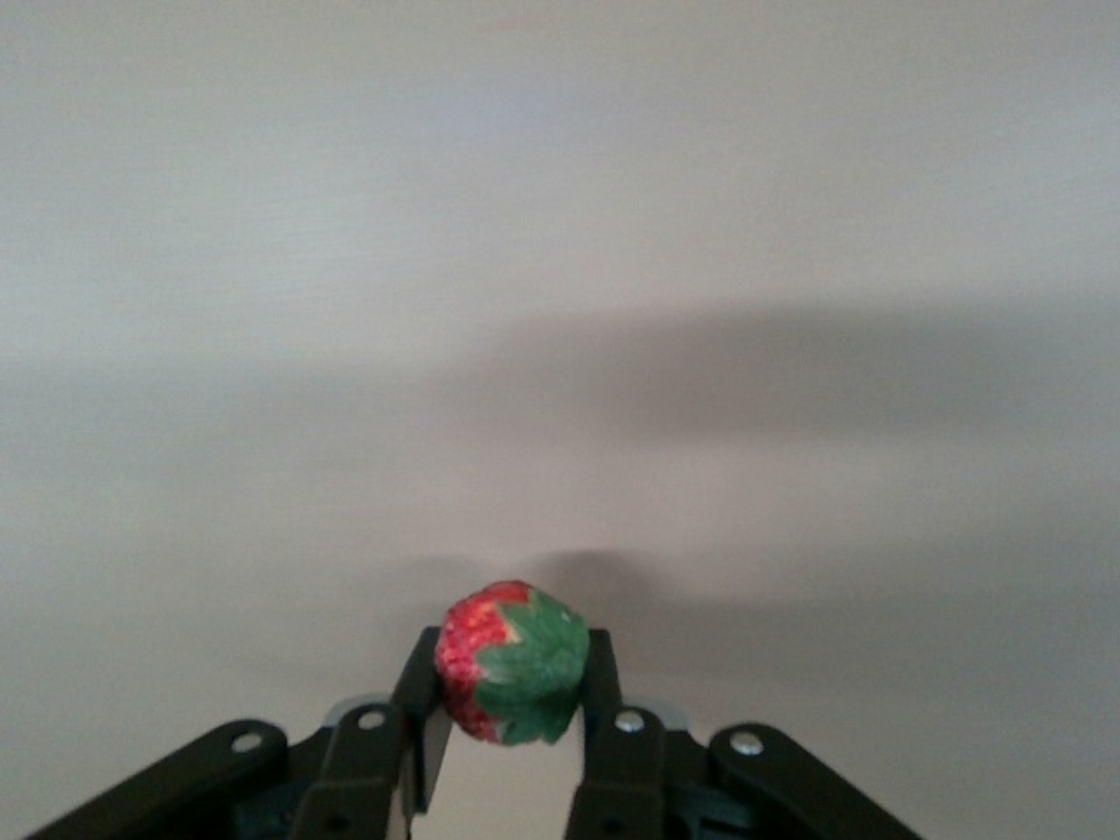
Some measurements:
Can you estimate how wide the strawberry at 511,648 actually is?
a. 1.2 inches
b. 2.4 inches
a
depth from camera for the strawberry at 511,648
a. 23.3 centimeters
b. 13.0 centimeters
b
